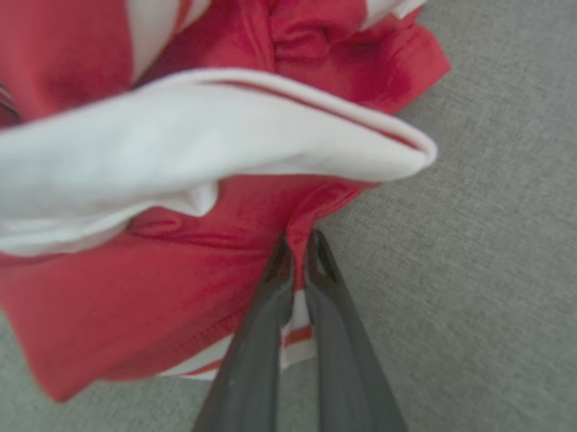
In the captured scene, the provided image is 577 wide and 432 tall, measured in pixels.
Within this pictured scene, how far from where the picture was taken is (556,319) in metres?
0.071

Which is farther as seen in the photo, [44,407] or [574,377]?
[44,407]

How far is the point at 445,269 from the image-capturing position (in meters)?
0.078

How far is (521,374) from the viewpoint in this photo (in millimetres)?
71

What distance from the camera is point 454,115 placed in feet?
0.273

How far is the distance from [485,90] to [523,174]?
27mm

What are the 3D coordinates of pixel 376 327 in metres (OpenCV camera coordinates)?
(0.023, 0.030, 0.079)

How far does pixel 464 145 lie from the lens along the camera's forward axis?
8.1cm

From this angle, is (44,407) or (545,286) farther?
(44,407)

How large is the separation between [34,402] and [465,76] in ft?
0.585

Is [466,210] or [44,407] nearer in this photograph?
[466,210]

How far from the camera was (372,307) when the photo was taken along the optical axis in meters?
0.080

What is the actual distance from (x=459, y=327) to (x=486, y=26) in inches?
3.57

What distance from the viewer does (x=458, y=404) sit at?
0.073 metres

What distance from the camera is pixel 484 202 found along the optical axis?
0.078 metres

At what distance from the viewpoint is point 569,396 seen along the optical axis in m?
0.069

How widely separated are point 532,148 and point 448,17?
1.94 inches

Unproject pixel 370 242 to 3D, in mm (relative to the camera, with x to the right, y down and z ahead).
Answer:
(23, 7, 82)

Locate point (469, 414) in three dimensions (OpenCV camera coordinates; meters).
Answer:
(0.045, 0.050, 0.072)
